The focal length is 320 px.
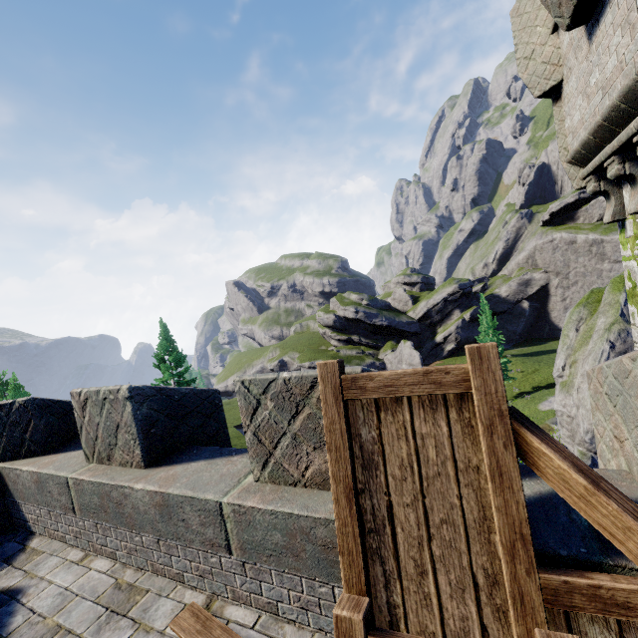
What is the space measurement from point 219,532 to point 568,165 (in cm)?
783

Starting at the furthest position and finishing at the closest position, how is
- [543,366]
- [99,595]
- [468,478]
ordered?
[543,366] > [99,595] > [468,478]

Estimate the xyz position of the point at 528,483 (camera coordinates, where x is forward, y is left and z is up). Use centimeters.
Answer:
(236, -155, -122)

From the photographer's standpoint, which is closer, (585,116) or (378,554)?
(378,554)

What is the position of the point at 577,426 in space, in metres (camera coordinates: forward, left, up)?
(16.45, -13.34, -5.53)

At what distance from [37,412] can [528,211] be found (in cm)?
8458

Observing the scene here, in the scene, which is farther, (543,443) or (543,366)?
(543,366)

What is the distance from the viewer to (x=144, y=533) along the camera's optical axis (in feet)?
11.6

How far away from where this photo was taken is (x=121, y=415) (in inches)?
156

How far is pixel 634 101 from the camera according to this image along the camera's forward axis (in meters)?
3.58

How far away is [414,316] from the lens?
58375 millimetres

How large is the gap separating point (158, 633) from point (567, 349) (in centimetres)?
2267

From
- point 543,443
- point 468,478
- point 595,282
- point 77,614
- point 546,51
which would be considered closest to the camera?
point 543,443

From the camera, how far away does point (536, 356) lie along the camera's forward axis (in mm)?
47312

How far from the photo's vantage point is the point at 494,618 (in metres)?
1.75

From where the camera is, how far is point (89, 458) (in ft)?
14.5

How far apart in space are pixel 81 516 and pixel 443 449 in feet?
15.6

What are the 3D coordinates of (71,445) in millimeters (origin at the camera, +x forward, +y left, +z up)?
(5426, 4213, -2145)

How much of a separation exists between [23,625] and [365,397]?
4373mm

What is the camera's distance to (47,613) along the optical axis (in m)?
3.32

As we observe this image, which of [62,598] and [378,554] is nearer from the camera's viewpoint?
[378,554]

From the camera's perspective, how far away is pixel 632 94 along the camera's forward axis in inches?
138

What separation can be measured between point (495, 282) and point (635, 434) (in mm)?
67916
